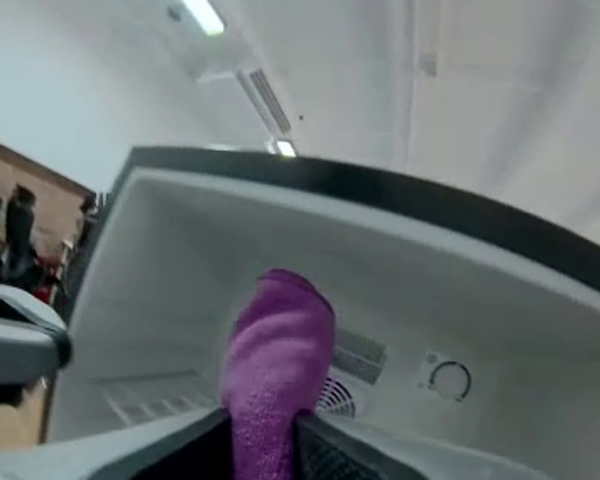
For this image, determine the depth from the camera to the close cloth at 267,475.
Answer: Approx. 0.07 metres
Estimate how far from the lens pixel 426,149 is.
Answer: Approx. 3.38 metres
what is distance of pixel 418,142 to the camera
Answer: Approx. 3.32 metres
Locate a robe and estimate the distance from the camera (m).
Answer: Not in this picture
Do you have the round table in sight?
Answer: No
